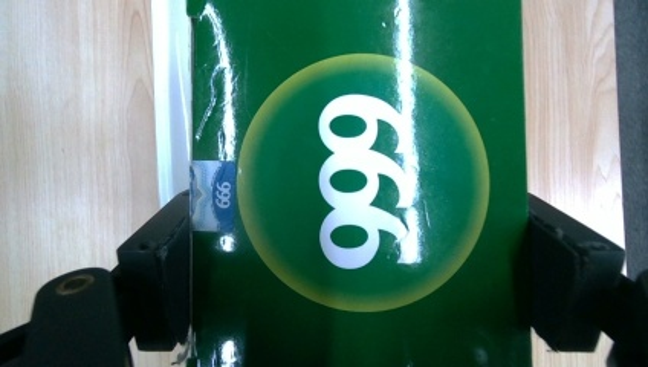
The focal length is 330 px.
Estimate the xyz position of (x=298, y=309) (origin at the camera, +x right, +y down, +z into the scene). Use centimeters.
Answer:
(-0.6, 2.9, 7.7)

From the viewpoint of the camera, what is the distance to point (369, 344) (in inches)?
3.02

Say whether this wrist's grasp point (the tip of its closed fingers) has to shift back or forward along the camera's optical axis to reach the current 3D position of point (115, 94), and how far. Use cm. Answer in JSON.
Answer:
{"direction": "forward", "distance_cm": 17.0}

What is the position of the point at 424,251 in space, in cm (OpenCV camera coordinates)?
(2.3, 1.6, 7.7)

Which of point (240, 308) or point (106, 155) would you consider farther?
point (106, 155)

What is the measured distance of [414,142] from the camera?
7.7 centimetres

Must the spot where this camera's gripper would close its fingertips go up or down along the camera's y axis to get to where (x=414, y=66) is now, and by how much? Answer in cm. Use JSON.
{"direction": "up", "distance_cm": 3.4}

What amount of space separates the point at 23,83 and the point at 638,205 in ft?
5.01

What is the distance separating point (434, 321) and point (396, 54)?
63 millimetres

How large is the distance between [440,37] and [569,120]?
0.35m

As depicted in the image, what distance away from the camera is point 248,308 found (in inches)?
3.02

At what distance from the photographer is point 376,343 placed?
7.7 centimetres

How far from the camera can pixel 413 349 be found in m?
0.08

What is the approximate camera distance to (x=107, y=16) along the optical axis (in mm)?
282

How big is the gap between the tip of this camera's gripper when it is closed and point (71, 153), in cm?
27.8

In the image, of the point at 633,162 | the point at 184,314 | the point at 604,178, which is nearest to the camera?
the point at 184,314

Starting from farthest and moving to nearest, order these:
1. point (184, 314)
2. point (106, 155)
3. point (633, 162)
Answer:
point (633, 162) → point (106, 155) → point (184, 314)

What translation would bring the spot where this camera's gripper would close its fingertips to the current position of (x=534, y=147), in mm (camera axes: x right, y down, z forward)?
(204, -42, 221)

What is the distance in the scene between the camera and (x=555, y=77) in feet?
1.11

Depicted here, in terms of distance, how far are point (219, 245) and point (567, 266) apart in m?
0.07

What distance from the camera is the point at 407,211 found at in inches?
3.02

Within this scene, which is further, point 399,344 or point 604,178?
point 604,178

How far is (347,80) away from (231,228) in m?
0.04

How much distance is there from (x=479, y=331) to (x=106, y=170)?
0.30 meters

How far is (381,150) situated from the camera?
7.7cm

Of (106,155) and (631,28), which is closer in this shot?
(106,155)

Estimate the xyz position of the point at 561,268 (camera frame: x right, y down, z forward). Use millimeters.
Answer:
(50, 18, 69)
